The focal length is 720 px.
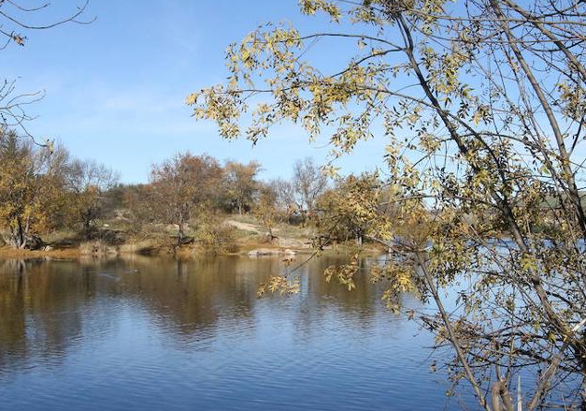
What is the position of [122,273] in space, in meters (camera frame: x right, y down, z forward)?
(-11.25, 4.52, 47.28)

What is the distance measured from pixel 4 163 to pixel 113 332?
4090 centimetres

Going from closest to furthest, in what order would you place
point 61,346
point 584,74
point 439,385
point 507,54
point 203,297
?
point 584,74 → point 507,54 → point 439,385 → point 61,346 → point 203,297

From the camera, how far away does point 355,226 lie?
808cm

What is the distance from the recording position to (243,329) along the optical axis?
27291mm

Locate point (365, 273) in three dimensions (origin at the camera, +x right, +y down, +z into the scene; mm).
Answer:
(4517, 4272, 45149)

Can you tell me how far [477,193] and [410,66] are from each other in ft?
5.26

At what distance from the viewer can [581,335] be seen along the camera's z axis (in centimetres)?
689

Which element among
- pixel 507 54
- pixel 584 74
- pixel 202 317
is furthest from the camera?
pixel 202 317

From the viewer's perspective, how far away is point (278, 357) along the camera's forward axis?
22448 mm

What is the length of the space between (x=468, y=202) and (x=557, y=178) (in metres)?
1.46

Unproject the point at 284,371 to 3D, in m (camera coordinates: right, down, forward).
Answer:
(-0.25, 4.79, 20.73)

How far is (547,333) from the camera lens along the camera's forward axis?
7196 mm

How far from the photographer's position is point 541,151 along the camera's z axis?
21.1ft

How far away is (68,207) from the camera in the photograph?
226ft

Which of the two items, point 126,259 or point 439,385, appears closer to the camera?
point 439,385

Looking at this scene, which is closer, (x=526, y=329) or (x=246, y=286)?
(x=526, y=329)

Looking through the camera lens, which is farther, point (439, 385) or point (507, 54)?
point (439, 385)

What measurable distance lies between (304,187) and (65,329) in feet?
180

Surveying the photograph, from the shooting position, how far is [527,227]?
7.84 m

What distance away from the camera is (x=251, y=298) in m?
35.9

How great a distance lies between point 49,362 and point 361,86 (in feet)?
53.7

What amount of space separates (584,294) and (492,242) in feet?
4.35
